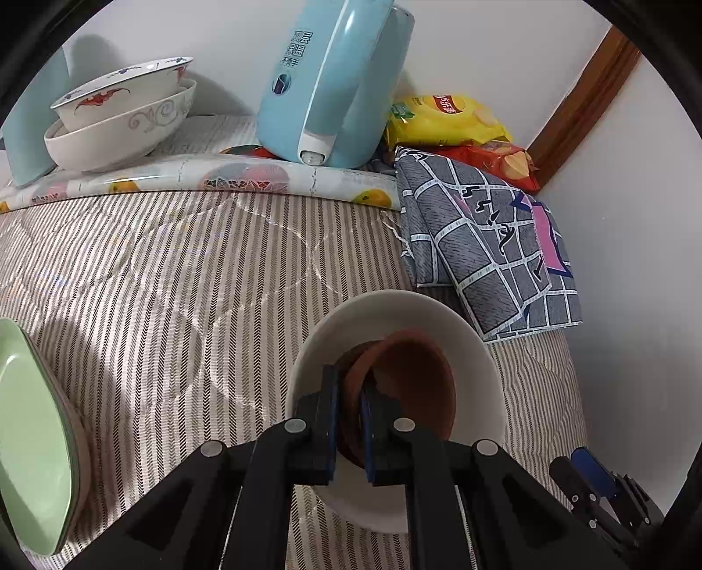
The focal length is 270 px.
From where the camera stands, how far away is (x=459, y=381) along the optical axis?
149 mm

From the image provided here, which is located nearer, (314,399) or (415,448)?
(415,448)

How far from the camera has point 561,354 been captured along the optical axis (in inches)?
10.49

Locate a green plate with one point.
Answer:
(30,439)

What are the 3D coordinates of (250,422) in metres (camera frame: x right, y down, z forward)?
(-0.056, 0.069, 0.139)

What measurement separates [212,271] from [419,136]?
274mm

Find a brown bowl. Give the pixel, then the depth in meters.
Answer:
[408,386], 0.129 meters

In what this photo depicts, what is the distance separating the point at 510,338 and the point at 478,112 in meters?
0.291

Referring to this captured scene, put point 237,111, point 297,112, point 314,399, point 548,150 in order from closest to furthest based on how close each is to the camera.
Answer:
point 314,399, point 297,112, point 237,111, point 548,150

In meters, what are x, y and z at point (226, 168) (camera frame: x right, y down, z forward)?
(-0.104, -0.118, 0.195)

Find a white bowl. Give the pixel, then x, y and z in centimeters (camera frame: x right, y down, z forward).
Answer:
(395,303), at (2.6, -0.1, 14.2)

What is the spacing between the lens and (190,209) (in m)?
0.192

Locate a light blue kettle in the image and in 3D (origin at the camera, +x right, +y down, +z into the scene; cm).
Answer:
(325, 88), at (-1.5, -14.9, 14.1)

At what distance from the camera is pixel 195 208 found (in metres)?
0.194

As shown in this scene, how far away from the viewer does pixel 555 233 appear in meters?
0.277

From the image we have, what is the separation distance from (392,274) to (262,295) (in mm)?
109

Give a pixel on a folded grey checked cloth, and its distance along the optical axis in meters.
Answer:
(487, 250), 0.186 meters

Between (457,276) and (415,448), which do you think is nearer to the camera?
(415,448)

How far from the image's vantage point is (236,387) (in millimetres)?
146

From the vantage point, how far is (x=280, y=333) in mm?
171

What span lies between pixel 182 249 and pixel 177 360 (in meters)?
0.087

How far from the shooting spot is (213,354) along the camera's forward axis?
0.150 m
